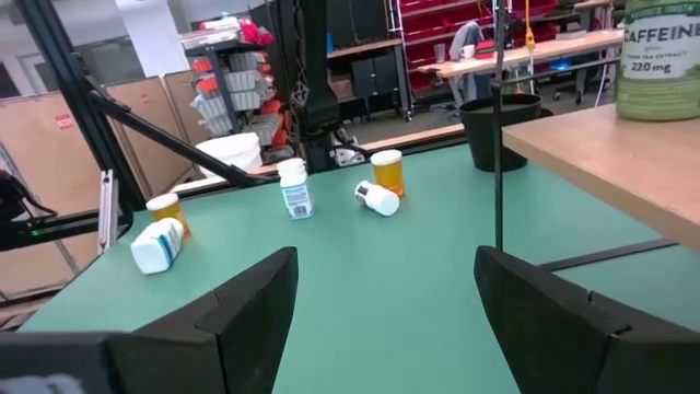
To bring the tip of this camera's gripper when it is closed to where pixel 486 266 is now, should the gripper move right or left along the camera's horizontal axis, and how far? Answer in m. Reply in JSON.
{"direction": "right", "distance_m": 0.027}

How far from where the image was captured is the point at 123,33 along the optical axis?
3.729 metres

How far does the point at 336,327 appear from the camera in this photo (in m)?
0.317

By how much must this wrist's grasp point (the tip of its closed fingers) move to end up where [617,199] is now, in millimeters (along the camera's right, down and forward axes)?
(112, -18, 53)

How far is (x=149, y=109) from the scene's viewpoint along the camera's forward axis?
128.36 inches

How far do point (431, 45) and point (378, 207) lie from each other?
369.1 centimetres

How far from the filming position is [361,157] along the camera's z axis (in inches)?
26.80

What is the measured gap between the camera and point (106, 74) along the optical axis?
3643mm

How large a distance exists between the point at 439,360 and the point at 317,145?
1.524 ft

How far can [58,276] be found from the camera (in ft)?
6.645

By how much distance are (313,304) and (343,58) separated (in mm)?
4301

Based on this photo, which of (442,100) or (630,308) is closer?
(630,308)

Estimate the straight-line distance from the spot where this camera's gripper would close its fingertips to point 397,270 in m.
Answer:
0.273

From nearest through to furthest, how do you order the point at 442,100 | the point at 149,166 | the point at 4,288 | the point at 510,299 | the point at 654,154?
the point at 510,299 < the point at 654,154 < the point at 4,288 < the point at 149,166 < the point at 442,100

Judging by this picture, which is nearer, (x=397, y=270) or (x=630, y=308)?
(x=630, y=308)

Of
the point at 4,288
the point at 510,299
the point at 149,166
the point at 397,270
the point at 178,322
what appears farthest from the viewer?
the point at 149,166

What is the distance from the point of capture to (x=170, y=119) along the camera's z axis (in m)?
3.524

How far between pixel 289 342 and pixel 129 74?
445.5cm

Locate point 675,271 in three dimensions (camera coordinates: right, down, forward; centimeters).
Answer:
(27.7, 6.3, 30.0)

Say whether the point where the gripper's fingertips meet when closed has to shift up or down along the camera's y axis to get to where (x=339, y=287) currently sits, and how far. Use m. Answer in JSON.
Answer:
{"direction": "down", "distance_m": 0.074}

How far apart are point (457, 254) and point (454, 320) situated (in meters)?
0.094

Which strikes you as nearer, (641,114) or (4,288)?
(641,114)

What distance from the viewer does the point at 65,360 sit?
0.035 m

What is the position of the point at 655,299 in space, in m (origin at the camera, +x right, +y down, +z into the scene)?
(0.242, 0.081, 0.279)

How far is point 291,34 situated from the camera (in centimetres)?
54.2

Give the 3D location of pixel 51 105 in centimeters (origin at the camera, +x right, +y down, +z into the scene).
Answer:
(-170.9, -52.8, 199.0)

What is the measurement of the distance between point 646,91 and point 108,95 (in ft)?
2.313
